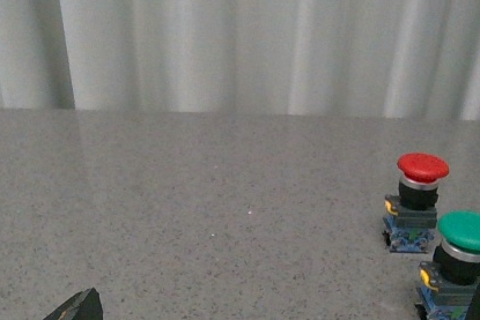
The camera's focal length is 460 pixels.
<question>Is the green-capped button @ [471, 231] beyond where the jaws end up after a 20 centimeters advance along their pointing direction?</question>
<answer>No</answer>
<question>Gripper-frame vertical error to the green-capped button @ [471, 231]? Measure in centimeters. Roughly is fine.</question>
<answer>Down 8 centimeters</answer>
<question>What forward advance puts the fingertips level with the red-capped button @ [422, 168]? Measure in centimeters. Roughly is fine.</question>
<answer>24 centimeters</answer>
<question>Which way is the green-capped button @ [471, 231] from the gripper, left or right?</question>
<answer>Right</answer>
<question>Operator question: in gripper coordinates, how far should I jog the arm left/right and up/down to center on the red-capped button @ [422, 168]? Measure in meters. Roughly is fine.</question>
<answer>Right 0.13 meters, down 0.08 meters</answer>
